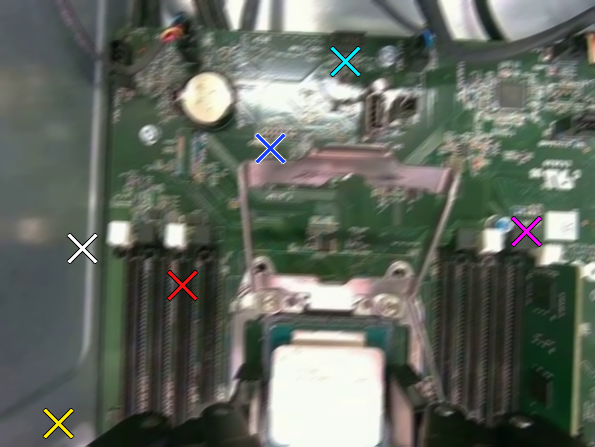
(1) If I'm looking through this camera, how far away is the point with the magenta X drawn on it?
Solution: 0.142 m
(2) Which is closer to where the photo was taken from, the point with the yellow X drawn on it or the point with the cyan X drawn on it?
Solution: the point with the yellow X drawn on it
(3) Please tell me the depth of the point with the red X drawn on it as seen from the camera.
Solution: 0.157 m
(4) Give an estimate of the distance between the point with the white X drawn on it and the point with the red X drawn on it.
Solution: 0.040 m
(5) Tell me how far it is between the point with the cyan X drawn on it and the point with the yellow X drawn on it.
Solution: 0.173 m
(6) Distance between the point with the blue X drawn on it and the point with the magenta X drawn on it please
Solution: 0.102 m
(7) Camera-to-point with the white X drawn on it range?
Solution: 0.149 m
